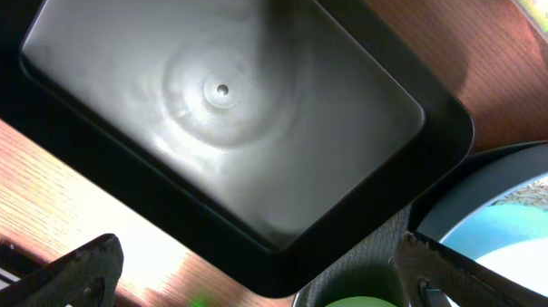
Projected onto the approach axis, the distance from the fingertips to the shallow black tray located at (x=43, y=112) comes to 12 centimetres.
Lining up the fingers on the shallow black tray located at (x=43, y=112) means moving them 15 centimetres left and 0 centimetres up.
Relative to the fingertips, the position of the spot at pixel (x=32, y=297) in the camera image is lower.
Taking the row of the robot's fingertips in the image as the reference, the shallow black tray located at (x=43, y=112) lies above it.
